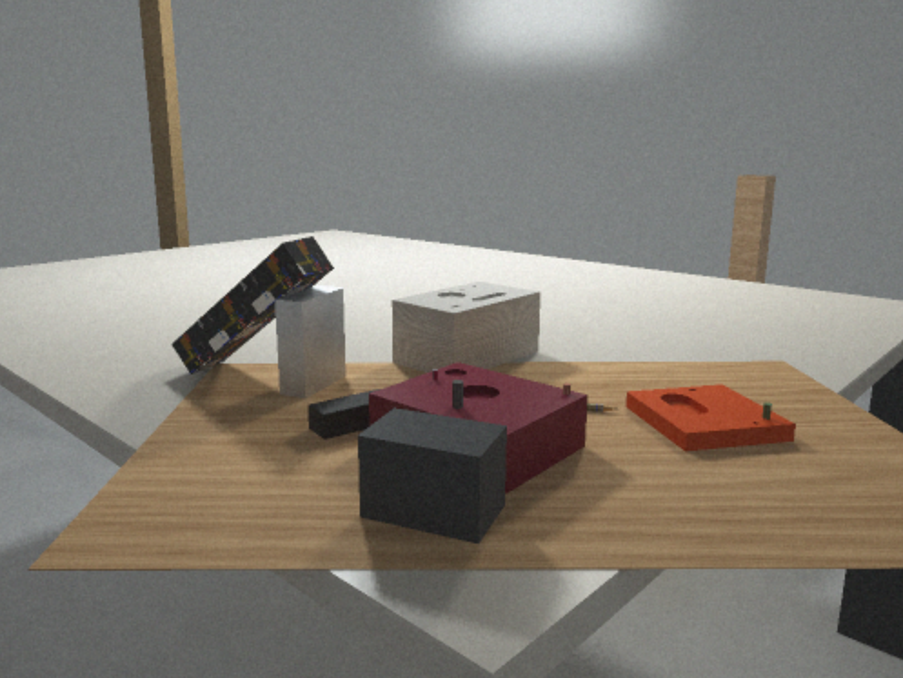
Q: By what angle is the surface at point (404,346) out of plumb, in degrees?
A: around 0°
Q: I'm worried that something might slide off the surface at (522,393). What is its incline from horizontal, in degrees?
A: around 0°
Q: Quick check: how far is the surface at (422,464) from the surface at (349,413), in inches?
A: around 7 inches
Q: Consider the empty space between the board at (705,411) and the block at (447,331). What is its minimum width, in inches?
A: around 7 inches
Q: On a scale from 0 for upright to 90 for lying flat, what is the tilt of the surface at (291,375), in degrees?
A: around 0°
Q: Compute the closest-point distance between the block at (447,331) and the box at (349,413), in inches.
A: around 5 inches
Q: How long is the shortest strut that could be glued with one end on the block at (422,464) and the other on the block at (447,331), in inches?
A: around 10 inches
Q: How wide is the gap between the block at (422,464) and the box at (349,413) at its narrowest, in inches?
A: around 4 inches
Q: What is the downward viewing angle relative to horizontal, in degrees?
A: around 15°
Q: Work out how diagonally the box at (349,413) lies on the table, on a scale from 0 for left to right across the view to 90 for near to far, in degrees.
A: around 37°
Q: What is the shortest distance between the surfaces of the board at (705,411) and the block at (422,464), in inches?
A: around 8 inches
